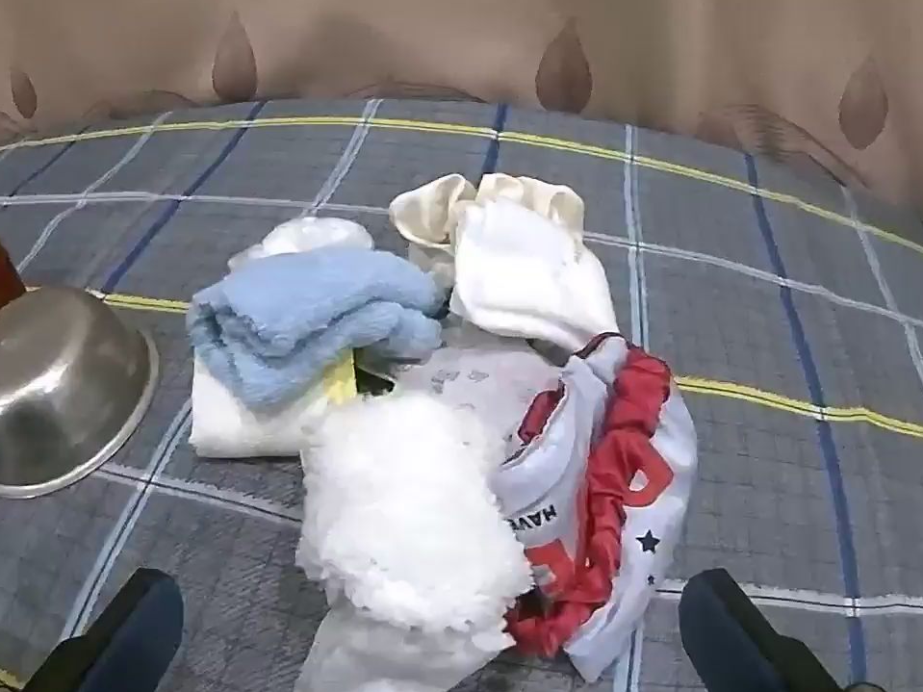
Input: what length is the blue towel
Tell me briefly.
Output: 108 millimeters, roughly.
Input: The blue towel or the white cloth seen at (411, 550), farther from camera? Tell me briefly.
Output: The more distant is the blue towel.
